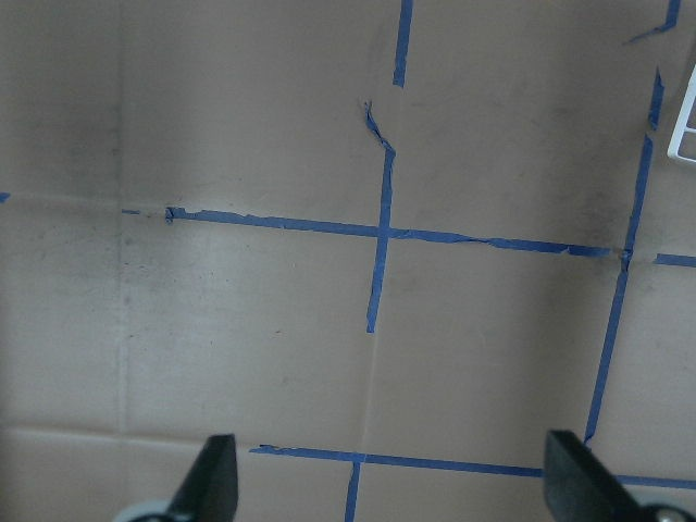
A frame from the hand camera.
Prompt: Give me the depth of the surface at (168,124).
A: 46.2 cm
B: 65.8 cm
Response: A: 46.2 cm

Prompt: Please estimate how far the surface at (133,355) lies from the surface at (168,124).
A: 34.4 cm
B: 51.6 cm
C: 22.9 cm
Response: C: 22.9 cm

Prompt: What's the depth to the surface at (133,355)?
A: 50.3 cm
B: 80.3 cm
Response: A: 50.3 cm

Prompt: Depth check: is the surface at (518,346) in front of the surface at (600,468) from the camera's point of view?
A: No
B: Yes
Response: A: No

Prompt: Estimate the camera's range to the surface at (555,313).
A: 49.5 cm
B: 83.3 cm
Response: A: 49.5 cm

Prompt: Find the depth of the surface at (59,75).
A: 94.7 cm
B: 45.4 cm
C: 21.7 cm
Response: B: 45.4 cm

